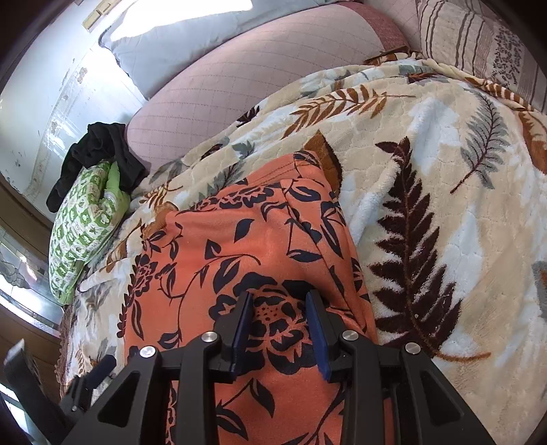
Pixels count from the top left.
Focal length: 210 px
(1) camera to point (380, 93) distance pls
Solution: Approx. 22.7 cm.
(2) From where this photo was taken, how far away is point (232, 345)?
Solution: Approx. 7.3 cm.
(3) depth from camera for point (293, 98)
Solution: Approx. 31.6 cm.
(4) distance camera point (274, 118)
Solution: Approx. 30.7 cm.
